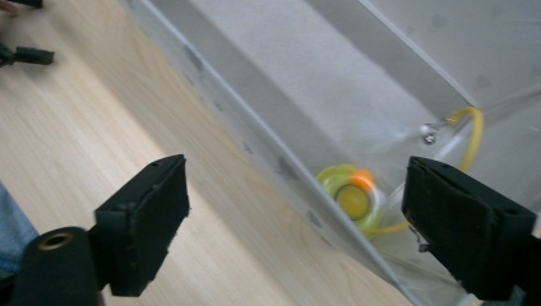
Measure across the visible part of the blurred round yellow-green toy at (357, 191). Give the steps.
Actual size ~ 7.9 cm
Opposite edges: (334, 165), (381, 219)
Size in the image = sqrt((381 - 334)**2 + (219 - 165)**2) = 72 px
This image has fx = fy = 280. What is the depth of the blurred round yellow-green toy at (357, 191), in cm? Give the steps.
Depth = focal length * actual size / size in the image = 280 * 7.9 / 72 = 30.7 cm
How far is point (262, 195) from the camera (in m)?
0.353
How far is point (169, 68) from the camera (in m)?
0.390
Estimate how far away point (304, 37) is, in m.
0.389
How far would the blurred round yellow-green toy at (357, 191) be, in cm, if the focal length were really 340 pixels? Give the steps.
Depth = focal length * actual size / size in the image = 340 * 7.9 / 72 = 37.3 cm
